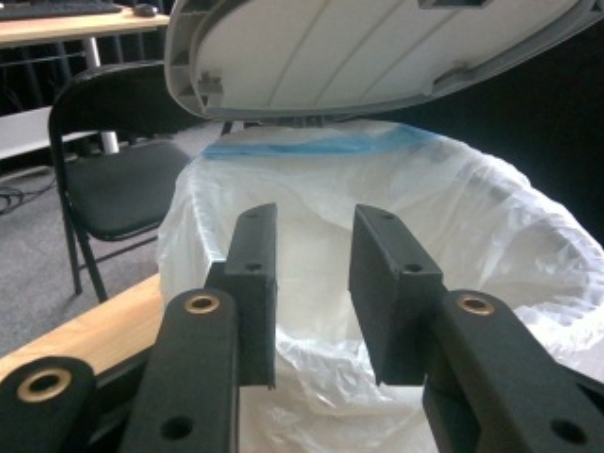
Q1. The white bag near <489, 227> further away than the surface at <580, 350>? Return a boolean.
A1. True

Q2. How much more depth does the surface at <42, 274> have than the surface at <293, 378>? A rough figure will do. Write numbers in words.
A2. One thousand two hundred two millimetres

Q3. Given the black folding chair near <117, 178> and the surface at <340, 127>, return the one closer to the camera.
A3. The surface at <340, 127>

